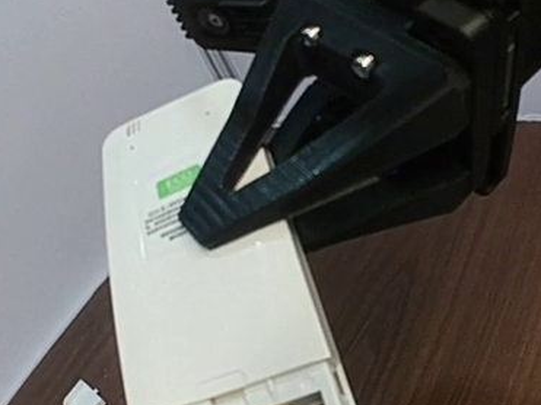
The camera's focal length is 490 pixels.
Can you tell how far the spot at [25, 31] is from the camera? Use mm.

600 mm

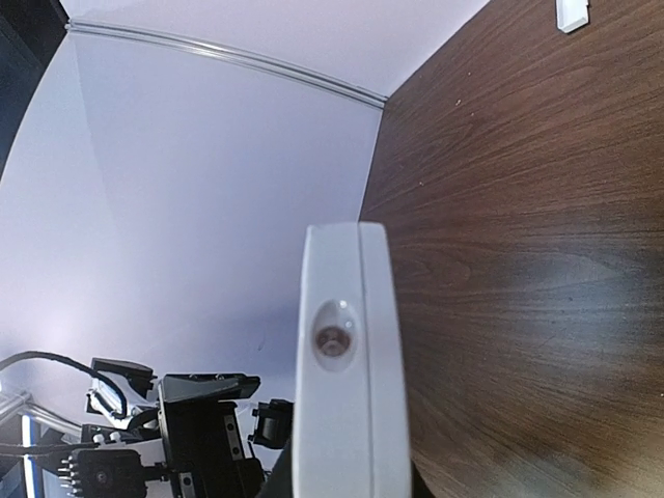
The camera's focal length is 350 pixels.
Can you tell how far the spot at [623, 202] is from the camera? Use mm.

197 mm

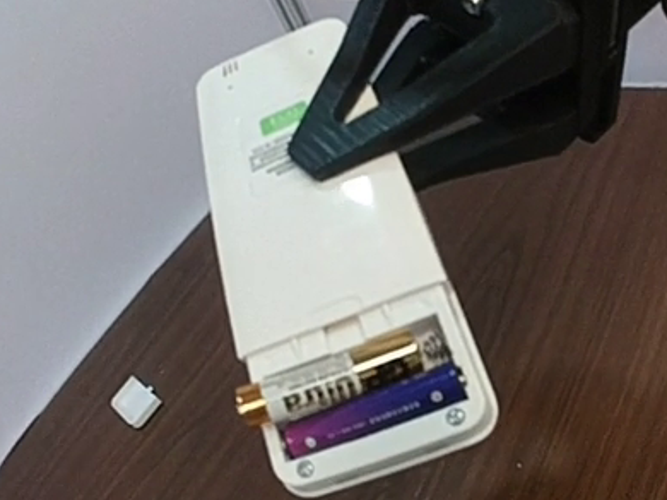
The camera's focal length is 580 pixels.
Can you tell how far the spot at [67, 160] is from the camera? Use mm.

626 mm

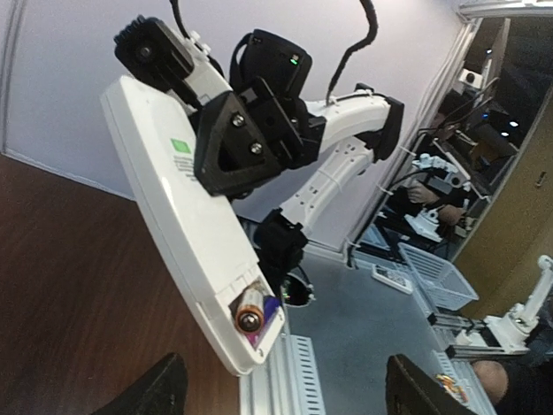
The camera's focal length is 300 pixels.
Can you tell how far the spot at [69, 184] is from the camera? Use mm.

571 mm

